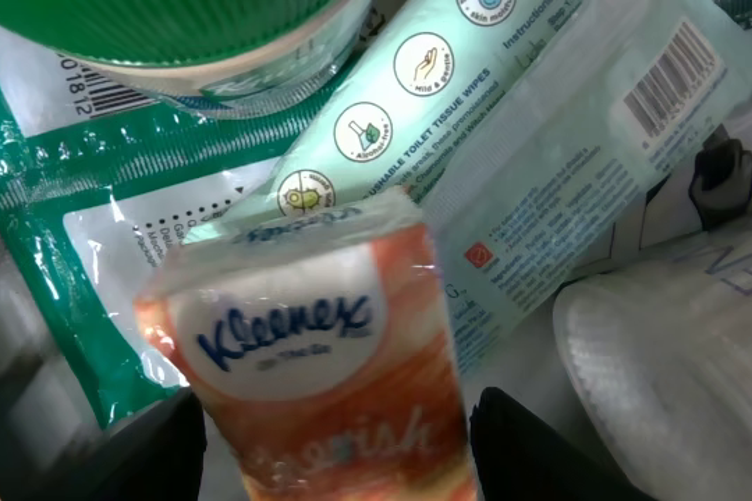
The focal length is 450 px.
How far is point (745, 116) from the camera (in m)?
0.124
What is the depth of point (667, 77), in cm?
10.5
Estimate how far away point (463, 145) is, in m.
0.105
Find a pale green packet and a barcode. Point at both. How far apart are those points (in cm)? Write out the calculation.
Pale green packet: pixel (641, 78), depth ≈ 10.4 cm
Barcode: pixel (674, 81), depth ≈ 10.6 cm
Gap in the image plane ≈ 0.9 cm
Depth gap = 10.6 - 10.4 = 0.2 cm
Total distance = sqrt(gap in the image plane^2 + depth gap^2) = sqrt(0.9^2 + 0.2^2) = 0.9 cm
